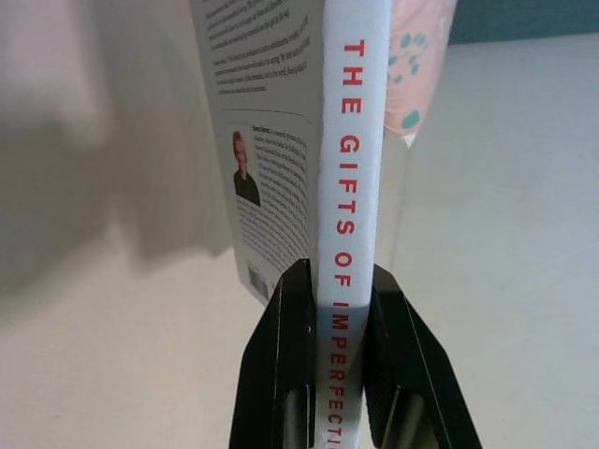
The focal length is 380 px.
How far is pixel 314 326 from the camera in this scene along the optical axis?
7.7cm

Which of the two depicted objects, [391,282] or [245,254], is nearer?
[391,282]

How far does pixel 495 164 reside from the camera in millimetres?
855

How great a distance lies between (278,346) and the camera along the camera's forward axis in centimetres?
6.9

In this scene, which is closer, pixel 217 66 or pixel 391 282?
pixel 391 282

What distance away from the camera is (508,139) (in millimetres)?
854

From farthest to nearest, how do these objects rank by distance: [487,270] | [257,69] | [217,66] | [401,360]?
[487,270], [217,66], [257,69], [401,360]

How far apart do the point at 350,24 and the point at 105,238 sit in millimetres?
139

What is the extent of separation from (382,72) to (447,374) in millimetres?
53

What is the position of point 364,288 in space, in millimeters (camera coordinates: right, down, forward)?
(12, 13, 75)

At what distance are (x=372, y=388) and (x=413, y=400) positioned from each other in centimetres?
1.3

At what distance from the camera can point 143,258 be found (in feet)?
0.594

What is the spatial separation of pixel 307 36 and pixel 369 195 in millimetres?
34

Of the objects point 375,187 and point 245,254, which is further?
point 245,254

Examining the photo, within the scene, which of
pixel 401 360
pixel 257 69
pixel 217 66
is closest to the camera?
pixel 401 360

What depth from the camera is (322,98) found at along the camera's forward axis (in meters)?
0.068

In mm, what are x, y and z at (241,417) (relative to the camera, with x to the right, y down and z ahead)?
(-9, 31, 61)

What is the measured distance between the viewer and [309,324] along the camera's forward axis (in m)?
0.074

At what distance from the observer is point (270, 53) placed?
10.7 centimetres

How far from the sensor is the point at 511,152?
2.782 feet

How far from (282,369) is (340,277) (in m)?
0.020

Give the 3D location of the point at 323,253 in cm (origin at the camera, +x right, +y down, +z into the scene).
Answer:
(0.4, 0.6, 7.4)

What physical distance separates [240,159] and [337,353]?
0.106 meters
